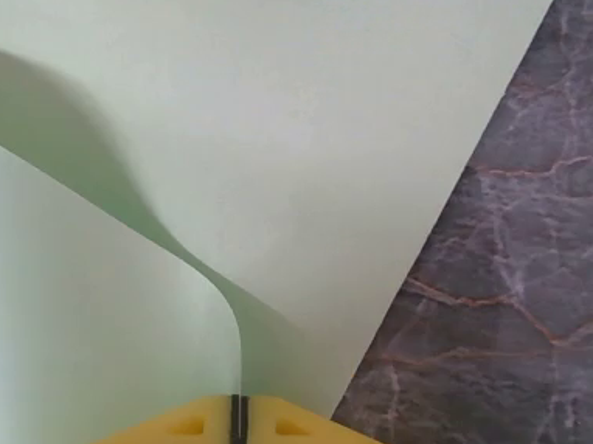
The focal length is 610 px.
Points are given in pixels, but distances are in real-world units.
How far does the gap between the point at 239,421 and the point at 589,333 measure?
0.051m

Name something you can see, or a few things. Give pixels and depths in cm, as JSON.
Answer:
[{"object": "sheet", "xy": [332, 64], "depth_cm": 9.4}]

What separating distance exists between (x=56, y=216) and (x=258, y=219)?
35 millimetres

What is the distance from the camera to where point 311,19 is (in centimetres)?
9.4

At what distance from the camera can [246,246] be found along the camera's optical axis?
95 millimetres

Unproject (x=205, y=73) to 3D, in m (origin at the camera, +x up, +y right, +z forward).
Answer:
(0.024, -0.015, 0.097)

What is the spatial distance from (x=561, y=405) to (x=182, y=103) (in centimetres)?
7.2

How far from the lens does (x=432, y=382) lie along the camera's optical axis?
9.3 cm

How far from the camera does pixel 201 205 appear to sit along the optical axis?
9.6 cm

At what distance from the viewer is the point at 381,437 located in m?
0.093

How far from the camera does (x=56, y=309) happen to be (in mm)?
99

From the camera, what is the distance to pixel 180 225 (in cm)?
9.7

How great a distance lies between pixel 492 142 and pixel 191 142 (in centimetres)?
4.6

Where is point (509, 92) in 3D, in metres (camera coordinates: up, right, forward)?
(0.019, 0.031, 0.092)

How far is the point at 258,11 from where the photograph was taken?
95 millimetres
